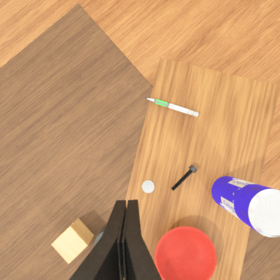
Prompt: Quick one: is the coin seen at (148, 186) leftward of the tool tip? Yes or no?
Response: No

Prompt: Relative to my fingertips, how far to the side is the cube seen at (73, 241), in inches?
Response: Left: 3.9 in

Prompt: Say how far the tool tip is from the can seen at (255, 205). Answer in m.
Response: 0.177 m

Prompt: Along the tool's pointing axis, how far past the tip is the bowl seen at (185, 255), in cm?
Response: 20.4 cm

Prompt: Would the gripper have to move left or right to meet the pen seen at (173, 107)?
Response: Right

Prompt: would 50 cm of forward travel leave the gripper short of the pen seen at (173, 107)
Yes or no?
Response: No

